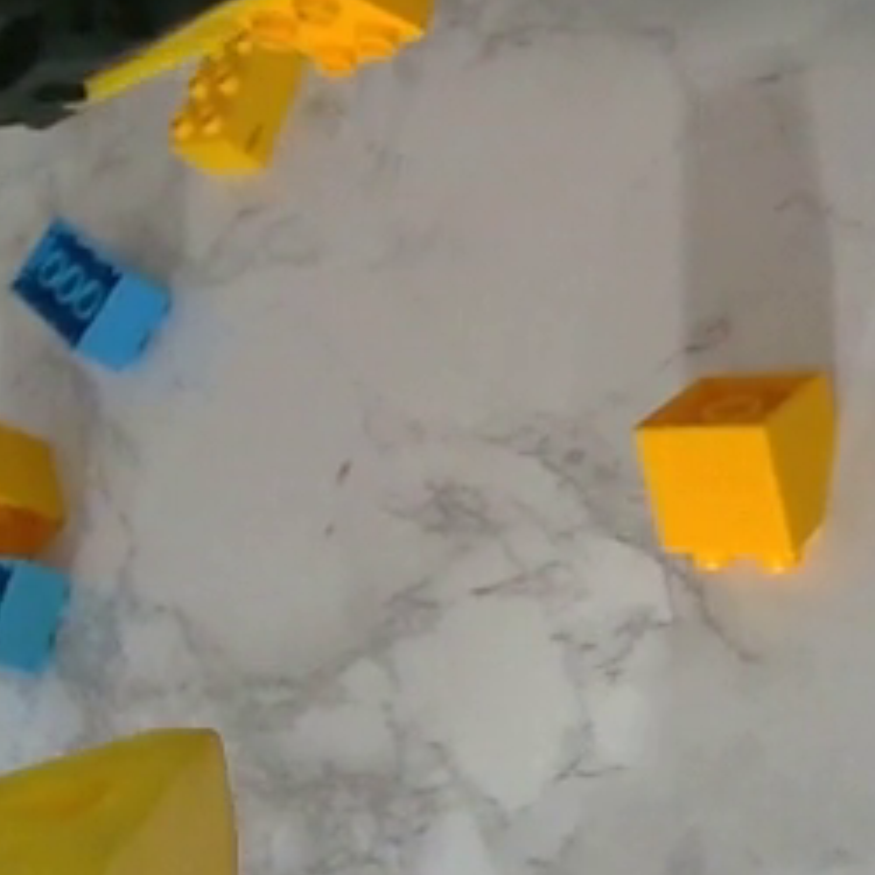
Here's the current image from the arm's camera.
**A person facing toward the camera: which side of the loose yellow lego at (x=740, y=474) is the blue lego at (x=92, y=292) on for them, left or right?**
right

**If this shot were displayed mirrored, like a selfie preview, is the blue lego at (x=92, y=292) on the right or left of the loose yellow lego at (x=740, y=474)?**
right

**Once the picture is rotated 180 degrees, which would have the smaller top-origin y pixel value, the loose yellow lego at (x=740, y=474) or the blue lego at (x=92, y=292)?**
the loose yellow lego

